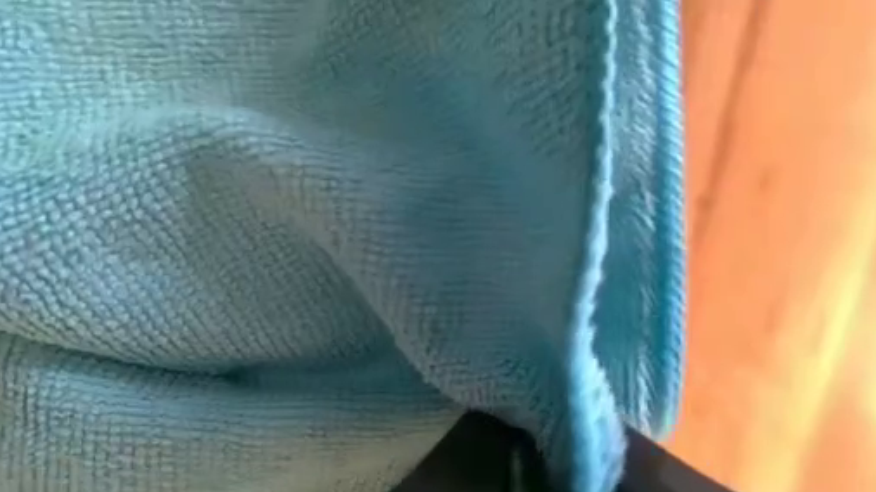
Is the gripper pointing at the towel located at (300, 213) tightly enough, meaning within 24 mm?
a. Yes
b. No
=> b. No
